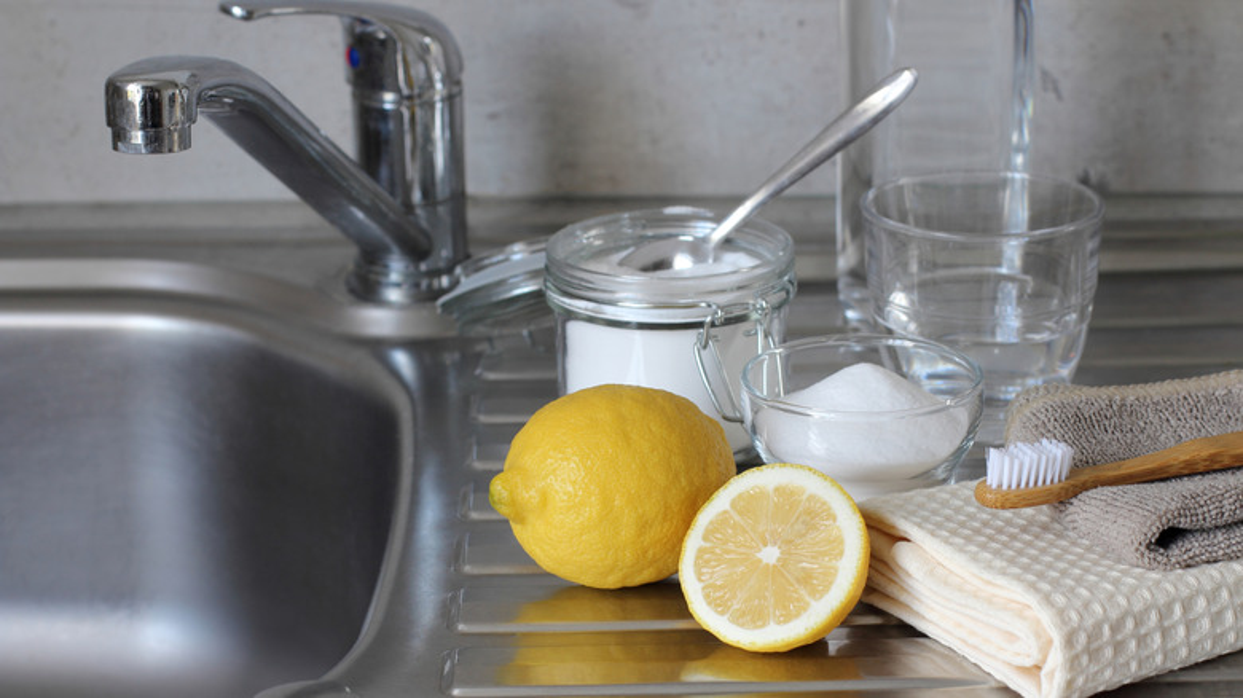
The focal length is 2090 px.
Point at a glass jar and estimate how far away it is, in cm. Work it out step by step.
Position in the image: (670, 309)
Edge pixels: (545, 294), (784, 319)
Span in the image = √((784 − 545)² + (319 − 294)²) = 240 px
True span ≈ 8.8 cm
Depth = focal length × true span / span in the image = 2090 × 8.8 / 240 = 76.6 cm
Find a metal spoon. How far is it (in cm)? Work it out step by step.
Position in the image: (778, 180)
Edge pixels: (641, 270), (915, 78)
Span in the image = √((915 − 641)² + (270 − 78)²) = 335 px
True span ≈ 12.5 cm
Depth = focal length × true span / span in the image = 2090 × 12.5 / 335 = 78.0 cm
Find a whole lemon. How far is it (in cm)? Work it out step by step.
Position in the image: (612, 482)
Edge pixels: (513, 526), (724, 431)
Span in the image = √((724 − 513)² + (526 − 431)²) = 231 px
True span ≈ 7.5 cm
Depth = focal length × true span / span in the image = 2090 × 7.5 / 231 = 67.9 cm
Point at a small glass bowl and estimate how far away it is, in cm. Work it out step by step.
Position in the image: (866, 408)
Edge pixels: (745, 399), (977, 418)
Span in the image = √((977 − 745)² + (418 − 399)²) = 233 px
True span ≈ 8.0 cm
Depth = focal length × true span / span in the image = 2090 × 8.0 / 233 = 71.8 cm
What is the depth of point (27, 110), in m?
1.029
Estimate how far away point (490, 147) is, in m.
1.043
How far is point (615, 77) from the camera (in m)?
1.026
